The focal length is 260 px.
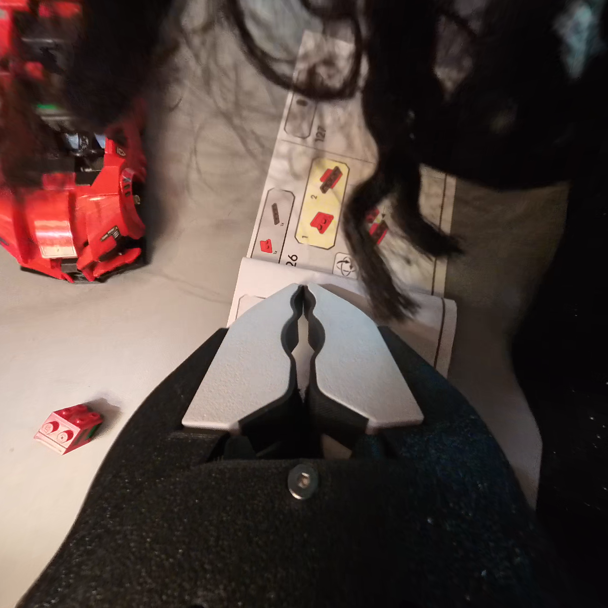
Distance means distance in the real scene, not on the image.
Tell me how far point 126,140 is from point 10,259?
0.095m

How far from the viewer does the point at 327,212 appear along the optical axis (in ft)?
0.542

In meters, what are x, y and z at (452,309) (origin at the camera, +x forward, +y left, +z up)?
(0.149, -0.087, -0.003)

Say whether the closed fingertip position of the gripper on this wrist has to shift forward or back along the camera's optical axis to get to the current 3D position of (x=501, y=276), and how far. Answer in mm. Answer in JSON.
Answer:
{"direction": "forward", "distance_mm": 23}

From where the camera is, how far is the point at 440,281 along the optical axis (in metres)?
0.163

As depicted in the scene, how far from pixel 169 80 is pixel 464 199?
216mm

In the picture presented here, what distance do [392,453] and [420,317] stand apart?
4.09 inches

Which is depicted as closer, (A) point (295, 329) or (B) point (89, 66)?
(A) point (295, 329)

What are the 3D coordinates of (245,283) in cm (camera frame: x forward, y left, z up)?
(14.5, 3.3, 1.2)

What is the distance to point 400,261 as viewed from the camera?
16.3 centimetres

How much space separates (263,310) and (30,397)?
0.138 meters

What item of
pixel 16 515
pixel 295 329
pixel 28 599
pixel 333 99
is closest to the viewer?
pixel 28 599

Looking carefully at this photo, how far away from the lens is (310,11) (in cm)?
19.2

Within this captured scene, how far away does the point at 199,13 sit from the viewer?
184mm

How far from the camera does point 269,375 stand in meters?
0.077

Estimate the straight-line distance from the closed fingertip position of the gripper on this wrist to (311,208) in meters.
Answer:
0.057

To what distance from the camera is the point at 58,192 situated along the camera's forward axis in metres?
0.127

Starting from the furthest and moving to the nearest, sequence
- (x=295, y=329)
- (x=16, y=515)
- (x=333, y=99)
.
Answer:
1. (x=333, y=99)
2. (x=16, y=515)
3. (x=295, y=329)

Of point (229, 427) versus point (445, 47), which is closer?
point (229, 427)

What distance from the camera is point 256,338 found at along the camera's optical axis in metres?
0.091

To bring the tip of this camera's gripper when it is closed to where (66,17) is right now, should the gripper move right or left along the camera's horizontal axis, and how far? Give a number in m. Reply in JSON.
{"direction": "left", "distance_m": 0.130}

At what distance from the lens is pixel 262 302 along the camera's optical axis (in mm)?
111

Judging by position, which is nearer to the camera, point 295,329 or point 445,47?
point 295,329

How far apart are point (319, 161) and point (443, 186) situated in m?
0.087

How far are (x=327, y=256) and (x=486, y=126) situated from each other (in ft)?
0.496

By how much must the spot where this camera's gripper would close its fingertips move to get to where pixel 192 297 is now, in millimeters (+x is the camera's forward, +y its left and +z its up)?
(6, 65, -5)

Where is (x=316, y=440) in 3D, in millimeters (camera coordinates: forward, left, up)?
(138, -7, -74)
